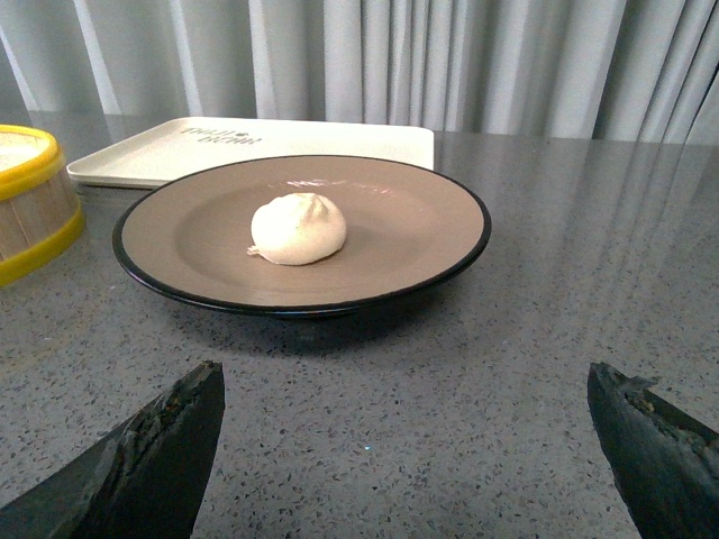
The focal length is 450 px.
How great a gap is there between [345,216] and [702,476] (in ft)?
0.926

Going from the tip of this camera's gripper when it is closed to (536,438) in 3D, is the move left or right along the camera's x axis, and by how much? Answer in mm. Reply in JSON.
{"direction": "right", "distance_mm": 67}

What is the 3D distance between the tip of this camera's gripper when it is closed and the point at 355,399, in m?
0.112

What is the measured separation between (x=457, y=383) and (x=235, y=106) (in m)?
0.658

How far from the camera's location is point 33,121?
70.3 cm

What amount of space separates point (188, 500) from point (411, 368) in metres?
0.152

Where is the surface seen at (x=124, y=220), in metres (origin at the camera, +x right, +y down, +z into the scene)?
(-0.142, -0.033, 0.267)

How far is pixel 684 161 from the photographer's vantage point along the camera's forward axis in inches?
22.96

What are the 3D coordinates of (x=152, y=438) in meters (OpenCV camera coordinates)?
(-0.034, 0.027, 0.072)

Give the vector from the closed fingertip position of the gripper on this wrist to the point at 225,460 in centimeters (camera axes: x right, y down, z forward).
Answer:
(-6.1, 5.2, 7.6)

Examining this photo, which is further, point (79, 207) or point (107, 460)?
point (79, 207)

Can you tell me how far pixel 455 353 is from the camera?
9.29 inches

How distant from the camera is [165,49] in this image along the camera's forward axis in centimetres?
70.3

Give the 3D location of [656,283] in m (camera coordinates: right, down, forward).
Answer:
(0.204, 0.006, 0.305)

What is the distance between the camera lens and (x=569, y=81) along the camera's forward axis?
0.638m

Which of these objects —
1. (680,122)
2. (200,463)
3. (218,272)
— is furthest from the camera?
(680,122)

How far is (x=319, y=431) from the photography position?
19.0 cm

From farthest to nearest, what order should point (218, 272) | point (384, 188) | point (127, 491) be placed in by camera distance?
point (384, 188), point (218, 272), point (127, 491)

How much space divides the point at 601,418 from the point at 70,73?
911 mm

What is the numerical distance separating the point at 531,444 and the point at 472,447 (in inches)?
1.00

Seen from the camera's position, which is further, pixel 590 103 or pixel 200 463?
pixel 590 103

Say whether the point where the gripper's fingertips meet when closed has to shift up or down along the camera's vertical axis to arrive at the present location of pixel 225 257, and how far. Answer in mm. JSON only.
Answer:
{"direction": "up", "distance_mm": 33}

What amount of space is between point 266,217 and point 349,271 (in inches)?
2.36

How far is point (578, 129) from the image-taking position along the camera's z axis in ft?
2.171

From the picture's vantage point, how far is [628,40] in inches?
23.65

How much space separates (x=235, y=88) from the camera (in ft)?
2.353

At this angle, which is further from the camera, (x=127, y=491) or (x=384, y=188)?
(x=384, y=188)
